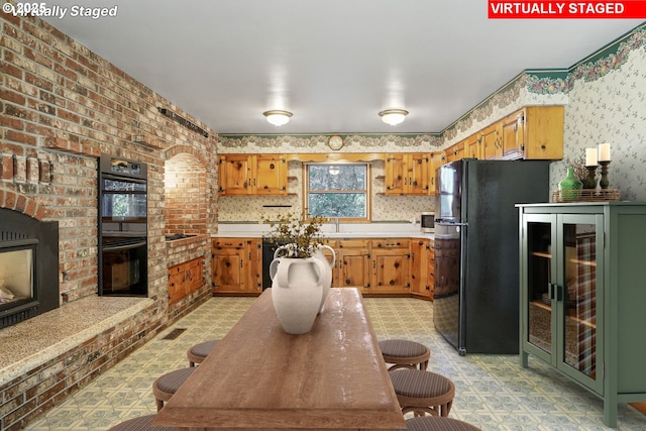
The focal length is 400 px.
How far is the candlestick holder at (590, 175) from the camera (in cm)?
285.4
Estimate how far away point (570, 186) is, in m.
2.881
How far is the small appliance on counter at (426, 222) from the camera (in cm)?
623.0
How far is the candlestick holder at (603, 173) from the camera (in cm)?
275.0
